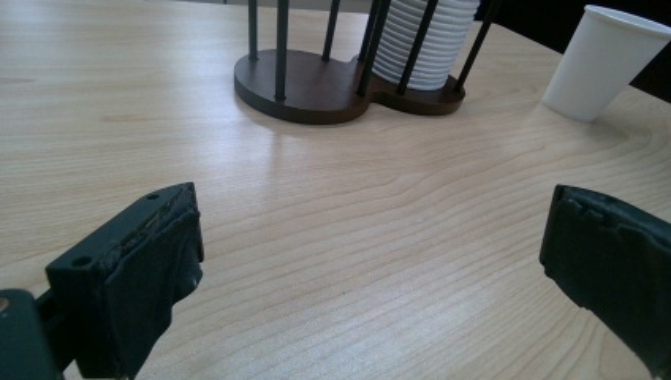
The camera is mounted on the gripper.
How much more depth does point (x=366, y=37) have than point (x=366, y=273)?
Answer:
Along the optical axis, point (x=366, y=37) lies beyond point (x=366, y=273) by 0.153 meters.
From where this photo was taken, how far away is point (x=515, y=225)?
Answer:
In this image, the depth of point (x=515, y=225) is roughly 0.197 meters.
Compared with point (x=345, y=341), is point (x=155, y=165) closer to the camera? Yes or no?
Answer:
no
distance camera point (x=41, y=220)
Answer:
The photo places point (x=41, y=220) at a depth of 0.140 meters.
